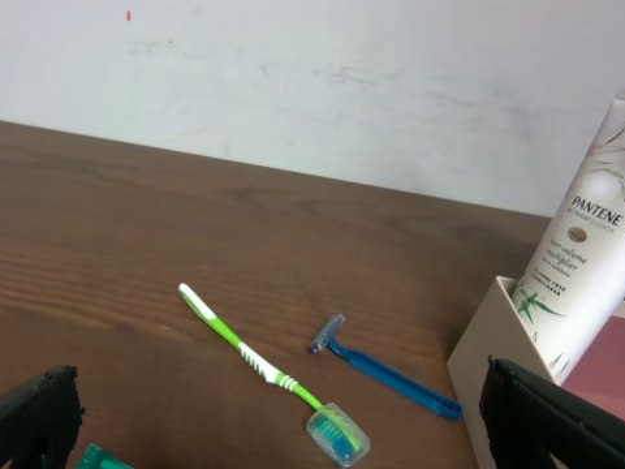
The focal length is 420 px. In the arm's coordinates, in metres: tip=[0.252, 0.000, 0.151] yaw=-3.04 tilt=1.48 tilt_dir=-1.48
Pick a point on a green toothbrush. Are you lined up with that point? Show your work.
Green toothbrush: pixel (340, 438)
Spot straight below the gripper: below the picture
Error right in the picture ≈ 0.073 m
Error up in the picture ≈ 0.092 m
Picture right, in the arm's axes = (cos(yaw), sin(yaw)) = (cos(-3.04), sin(-3.04)) = (-0.995, -0.101)
Picture up, in the arm's axes = (-sin(yaw), cos(yaw)) = (0.101, -0.995)
Move = error right * picture right + error up * picture up = 0.073 * (-0.995, -0.101) + 0.092 * (0.101, -0.995) = (-0.063, -0.099) m
New position = tip + move = (0.252, 0.000) + (-0.063, -0.099) = (0.189, -0.099) m
Distance to move = sqrt((-0.063)^2 + (-0.099)^2) = 0.117 m
Lined up (within 0.02 m)? 0.117 >= 0.02, so no
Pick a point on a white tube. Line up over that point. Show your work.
White tube: pixel (621, 213)
Spot straight below the gripper: below the picture
Error right in the picture ≈ 0.188 m
Error up in the picture ≈ 0.135 m
Picture right, in the arm's axes = (cos(yaw), sin(yaw)) = (cos(-3.04), sin(-3.04)) = (-0.995, -0.101)
Picture up, in the arm's axes = (-sin(yaw), cos(yaw)) = (0.101, -0.995)
Move = error right * picture right + error up * picture up = 0.188 * (-0.995, -0.101) + 0.135 * (0.101, -0.995) = (-0.173, -0.153) m
New position = tip + move = (0.252, 0.000) + (-0.173, -0.153) = (0.079, -0.153) m
Distance to move = sqrt((-0.173)^2 + (-0.153)^2) = 0.231 m
Lined up already (within 0.02 m)? 0.231 >= 0.02, so no
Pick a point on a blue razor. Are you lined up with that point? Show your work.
Blue razor: pixel (383, 373)
Spot straight below the gripper: below the picture
Error right in the picture ≈ 0.117 m
Error up in the picture ≈ 0.156 m
Picture right, in the arm's axes = (cos(yaw), sin(yaw)) = (cos(-3.04), sin(-3.04)) = (-0.995, -0.101)
Picture up, in the arm's axes = (-sin(yaw), cos(yaw)) = (0.101, -0.995)
Move = error right * picture right + error up * picture up = 0.117 * (-0.995, -0.101) + 0.156 * (0.101, -0.995) = (-0.101, -0.167) m
New position = tip + move = (0.252, 0.000) + (-0.101, -0.167) = (0.151, -0.167) m
Distance to move = sqrt((-0.101)^2 + (-0.167)^2) = 0.195 m
Lined up (within 0.02 m)? 0.195 >= 0.02, so no
